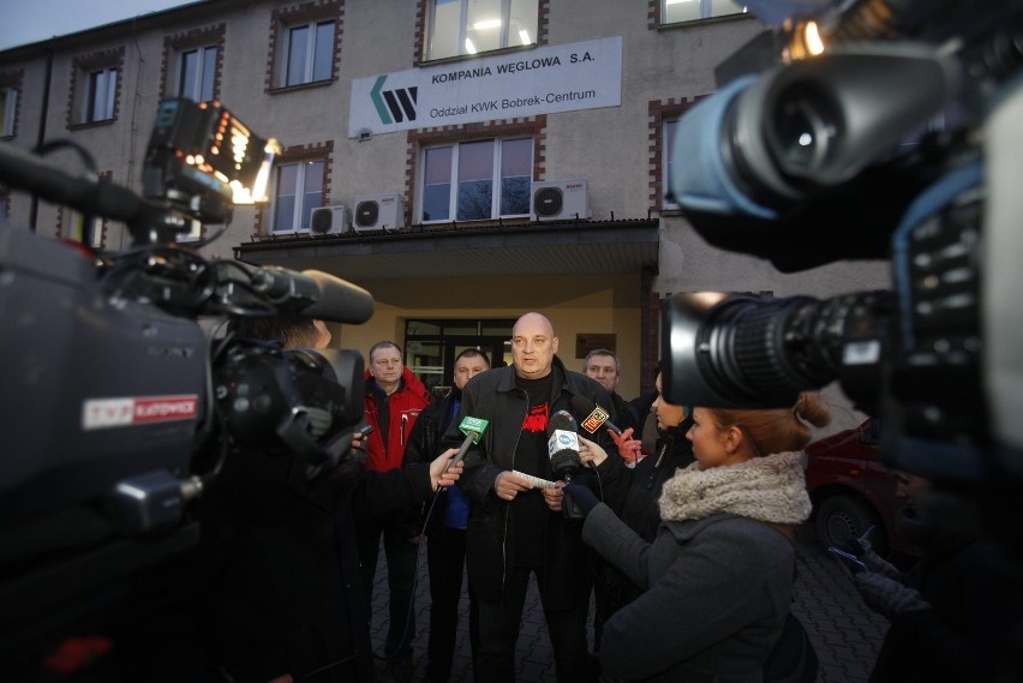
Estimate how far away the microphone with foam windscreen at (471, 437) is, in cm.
262.5
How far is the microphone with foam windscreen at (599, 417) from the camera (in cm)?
284.1
